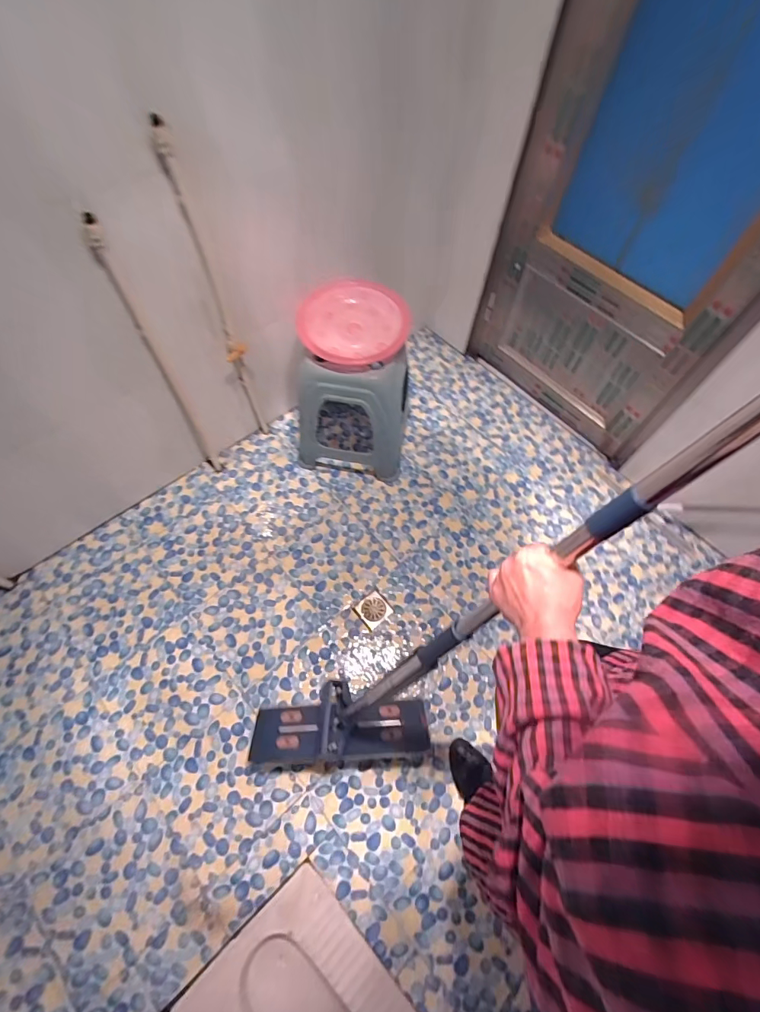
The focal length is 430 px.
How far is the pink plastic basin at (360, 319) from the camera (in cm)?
123.2
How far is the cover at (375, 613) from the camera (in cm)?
131.8
